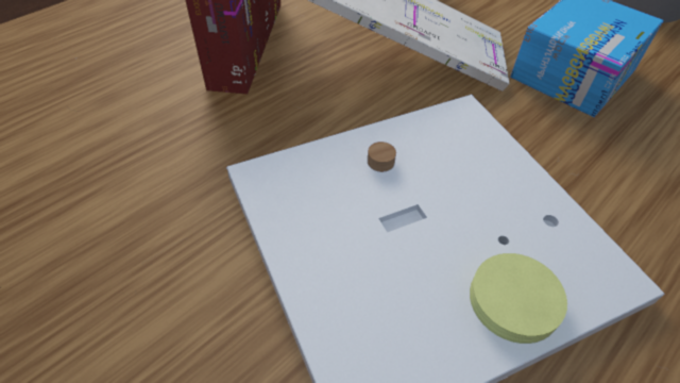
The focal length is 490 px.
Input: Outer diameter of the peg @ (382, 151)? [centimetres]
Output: roughly 1.8 centimetres
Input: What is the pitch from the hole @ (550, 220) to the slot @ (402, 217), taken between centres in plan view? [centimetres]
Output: roughly 8.8 centimetres
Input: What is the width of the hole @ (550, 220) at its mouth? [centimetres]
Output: roughly 0.9 centimetres
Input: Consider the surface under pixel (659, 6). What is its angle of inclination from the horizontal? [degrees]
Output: roughly 90 degrees
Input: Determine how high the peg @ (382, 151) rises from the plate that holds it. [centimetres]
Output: roughly 0.9 centimetres
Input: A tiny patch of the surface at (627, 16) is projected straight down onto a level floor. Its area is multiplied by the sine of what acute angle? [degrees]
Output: roughly 90 degrees
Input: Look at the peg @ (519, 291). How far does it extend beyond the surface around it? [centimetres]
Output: roughly 1.0 centimetres
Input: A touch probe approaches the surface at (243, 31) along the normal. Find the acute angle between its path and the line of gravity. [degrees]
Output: roughly 90 degrees
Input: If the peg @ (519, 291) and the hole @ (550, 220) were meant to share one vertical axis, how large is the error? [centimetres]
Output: roughly 6.3 centimetres
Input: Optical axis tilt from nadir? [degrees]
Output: roughly 40 degrees
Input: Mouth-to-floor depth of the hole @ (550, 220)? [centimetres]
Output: roughly 0.6 centimetres
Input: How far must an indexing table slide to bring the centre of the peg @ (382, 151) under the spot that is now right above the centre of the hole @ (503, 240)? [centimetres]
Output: roughly 9.1 centimetres
